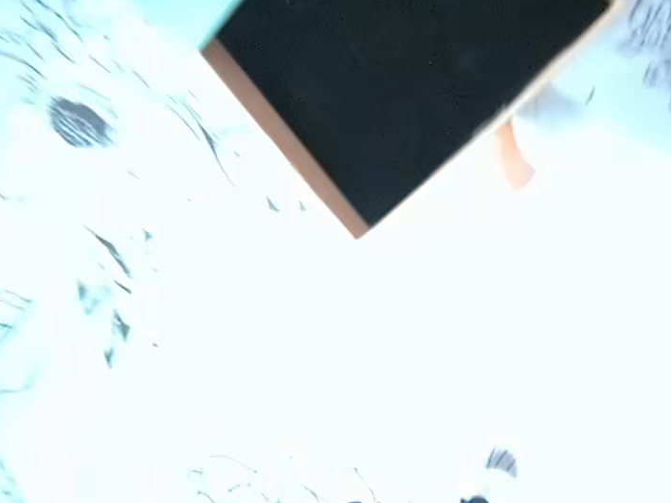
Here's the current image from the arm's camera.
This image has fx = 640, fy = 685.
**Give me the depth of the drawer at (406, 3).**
159 mm

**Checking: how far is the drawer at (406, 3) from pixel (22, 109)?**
147 mm

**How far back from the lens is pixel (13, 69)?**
230 mm

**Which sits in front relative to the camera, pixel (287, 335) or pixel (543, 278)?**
pixel (543, 278)

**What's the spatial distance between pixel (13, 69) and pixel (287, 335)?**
127 mm

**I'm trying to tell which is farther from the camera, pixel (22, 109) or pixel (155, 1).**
pixel (22, 109)

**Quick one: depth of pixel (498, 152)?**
180 mm

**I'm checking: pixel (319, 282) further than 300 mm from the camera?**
no

